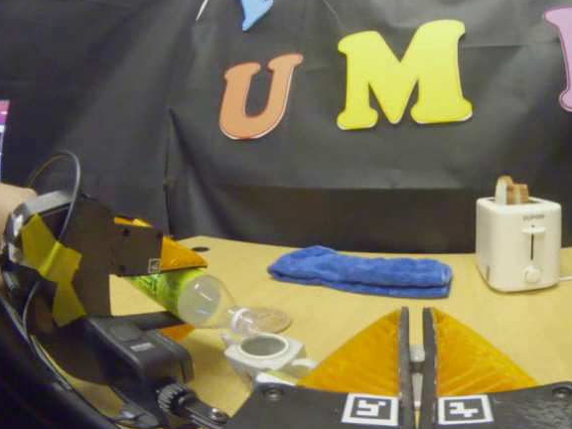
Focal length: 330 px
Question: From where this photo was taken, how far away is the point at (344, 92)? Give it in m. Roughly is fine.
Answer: 0.78

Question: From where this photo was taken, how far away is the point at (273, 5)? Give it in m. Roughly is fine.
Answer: 0.96

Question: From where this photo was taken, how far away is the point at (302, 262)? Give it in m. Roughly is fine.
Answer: 0.66

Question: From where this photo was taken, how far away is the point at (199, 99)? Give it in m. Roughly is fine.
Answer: 1.13

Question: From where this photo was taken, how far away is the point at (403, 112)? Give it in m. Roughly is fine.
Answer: 0.68

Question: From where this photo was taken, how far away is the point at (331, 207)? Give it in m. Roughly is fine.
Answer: 0.82

